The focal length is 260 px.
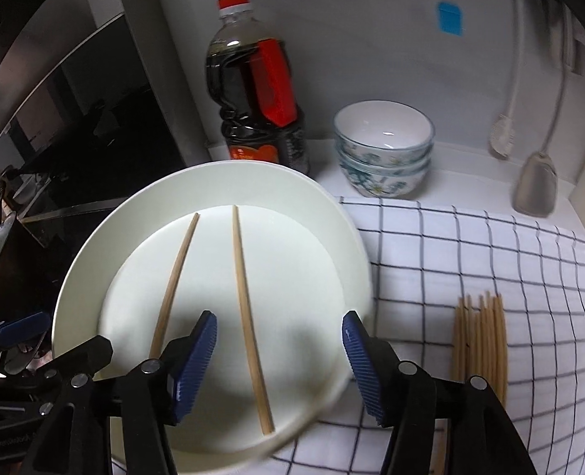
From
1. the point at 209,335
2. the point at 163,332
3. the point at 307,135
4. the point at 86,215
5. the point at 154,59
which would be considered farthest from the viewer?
the point at 86,215

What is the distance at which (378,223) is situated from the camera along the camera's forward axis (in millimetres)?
271

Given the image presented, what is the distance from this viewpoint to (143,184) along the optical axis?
14.33 inches

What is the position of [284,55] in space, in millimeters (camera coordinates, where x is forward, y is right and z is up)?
(209, -5, 184)

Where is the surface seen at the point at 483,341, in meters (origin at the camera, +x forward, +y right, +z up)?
(0.176, 0.183, -0.092)

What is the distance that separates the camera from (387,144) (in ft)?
0.873

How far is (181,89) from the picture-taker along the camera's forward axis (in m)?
0.299

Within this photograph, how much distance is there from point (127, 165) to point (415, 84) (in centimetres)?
43.9

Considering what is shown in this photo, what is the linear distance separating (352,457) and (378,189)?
10.42 inches

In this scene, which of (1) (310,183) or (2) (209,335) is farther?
(1) (310,183)

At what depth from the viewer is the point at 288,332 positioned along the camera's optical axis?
19.2 centimetres

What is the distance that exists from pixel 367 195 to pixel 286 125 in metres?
0.127

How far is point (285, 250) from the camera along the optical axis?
24.6 cm

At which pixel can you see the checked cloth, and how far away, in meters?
[486,245], 0.235 meters

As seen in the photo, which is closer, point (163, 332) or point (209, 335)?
point (209, 335)

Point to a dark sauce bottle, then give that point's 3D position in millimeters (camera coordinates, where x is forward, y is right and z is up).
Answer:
(257, 96), at (236, -34, 148)

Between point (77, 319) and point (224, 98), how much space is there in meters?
0.279

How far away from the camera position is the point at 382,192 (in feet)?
0.914

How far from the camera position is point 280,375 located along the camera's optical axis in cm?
17.0
